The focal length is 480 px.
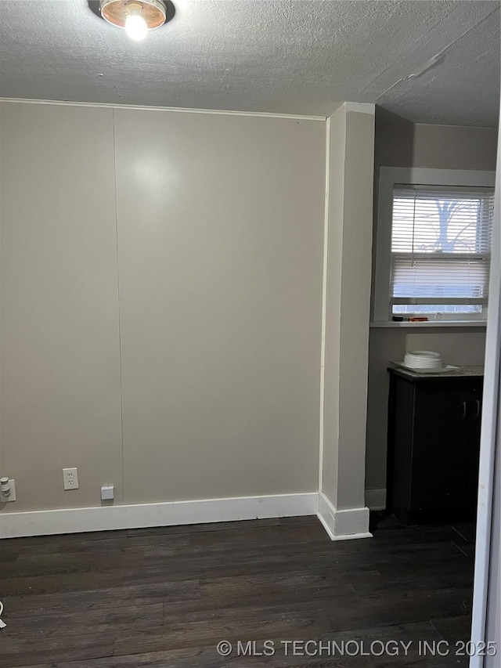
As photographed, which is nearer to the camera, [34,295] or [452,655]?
[452,655]

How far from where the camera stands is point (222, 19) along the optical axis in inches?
68.2

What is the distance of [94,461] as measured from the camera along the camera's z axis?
2.78 m

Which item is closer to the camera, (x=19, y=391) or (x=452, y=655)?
(x=452, y=655)

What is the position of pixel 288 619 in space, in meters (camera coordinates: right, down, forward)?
(0.17, 1.25, 2.08)

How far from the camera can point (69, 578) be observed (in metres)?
2.36

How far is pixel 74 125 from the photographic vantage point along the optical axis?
2584mm

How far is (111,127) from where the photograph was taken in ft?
8.58

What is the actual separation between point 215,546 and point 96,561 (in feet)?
2.08

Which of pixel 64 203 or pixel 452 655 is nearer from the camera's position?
pixel 452 655

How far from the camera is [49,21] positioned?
175 cm

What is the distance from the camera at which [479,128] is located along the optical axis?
303 centimetres

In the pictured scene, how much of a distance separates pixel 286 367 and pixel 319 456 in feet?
2.03

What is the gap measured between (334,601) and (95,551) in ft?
4.23

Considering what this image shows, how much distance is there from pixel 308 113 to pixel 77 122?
1.29 meters

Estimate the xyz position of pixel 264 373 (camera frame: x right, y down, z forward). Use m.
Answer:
(0.09, 0.24, 2.91)

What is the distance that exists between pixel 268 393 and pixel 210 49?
1.83m

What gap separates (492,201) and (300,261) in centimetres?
137

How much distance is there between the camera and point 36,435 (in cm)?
271

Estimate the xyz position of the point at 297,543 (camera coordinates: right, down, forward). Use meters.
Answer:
(0.27, 1.18, 2.68)

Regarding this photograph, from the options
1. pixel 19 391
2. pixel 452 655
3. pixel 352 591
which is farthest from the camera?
pixel 19 391

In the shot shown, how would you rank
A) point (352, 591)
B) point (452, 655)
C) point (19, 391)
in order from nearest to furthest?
point (452, 655) → point (352, 591) → point (19, 391)

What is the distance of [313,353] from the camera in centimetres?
295
